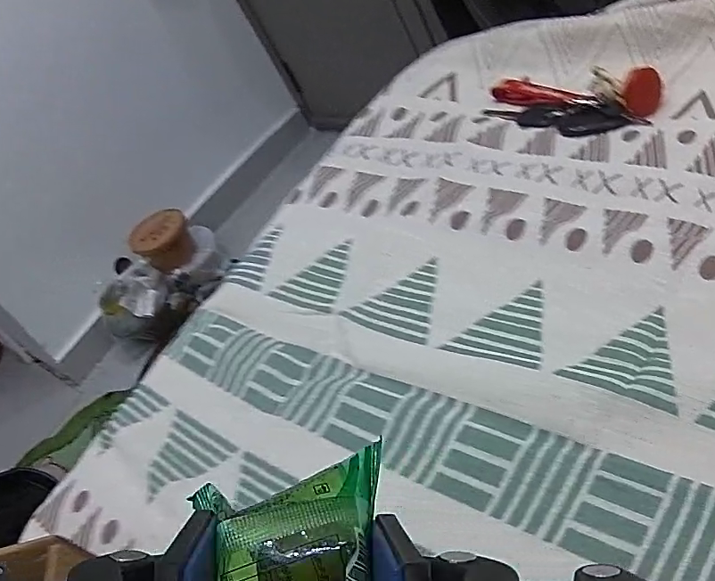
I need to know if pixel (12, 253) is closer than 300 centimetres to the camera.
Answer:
Yes.
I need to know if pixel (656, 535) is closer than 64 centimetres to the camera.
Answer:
Yes.
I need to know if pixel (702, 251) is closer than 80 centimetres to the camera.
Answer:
Yes.
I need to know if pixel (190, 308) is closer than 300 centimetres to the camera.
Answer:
Yes.
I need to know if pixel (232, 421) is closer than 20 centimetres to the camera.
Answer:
No.
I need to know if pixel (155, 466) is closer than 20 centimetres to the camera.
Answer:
No.
